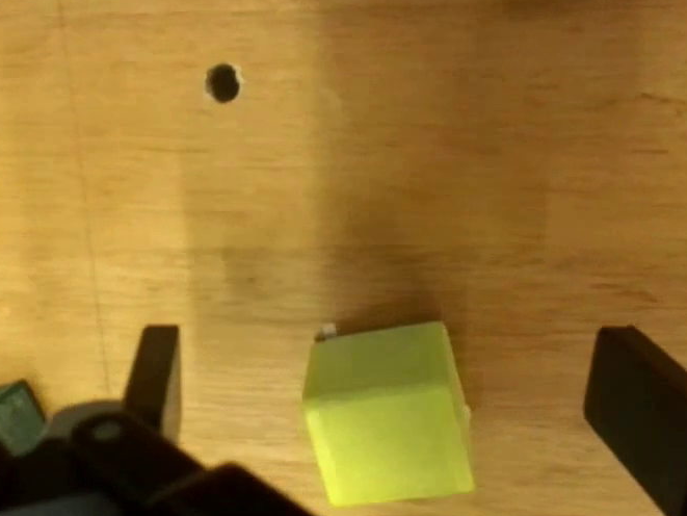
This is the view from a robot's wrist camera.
1. Estimate how far from the lens the yellow block at pixel column 391, row 432 is. Answer in a sentence.
In camera coordinates, the yellow block at pixel column 391, row 432 has a depth of 16.7 cm.
2. depth from camera for point column 207, row 378
Answer in a sentence.
As far as I can tell, point column 207, row 378 is 20.7 cm from the camera.
3. How far back from the lens is point column 276, row 65? Answer in a sentence.
From the lens, point column 276, row 65 is about 18.6 cm away.
4. how far point column 207, row 378 from the yellow block at pixel column 391, row 432
Answer in a sentence.
The 3D distance between point column 207, row 378 and the yellow block at pixel column 391, row 432 comes to 6.3 cm.
5. Camera-to-point column 387, row 10 range? Answer in a sentence.
The photo places point column 387, row 10 at a depth of 18.1 cm.
6. Along the viewing direction, how far away is point column 611, row 196? Answer in a sentence.
The photo places point column 611, row 196 at a depth of 18.5 cm.
7. Which of point column 429, row 373 or point column 10, row 150 is the shorter distance from the camera? Answer in a sentence.
Point column 429, row 373 and point column 10, row 150 differ in depth, and the closer of them is point column 429, row 373.
8. Depth estimate for point column 484, row 34, please. Answer in a sentence.
The distance between the lens and point column 484, row 34 is 18.0 cm.
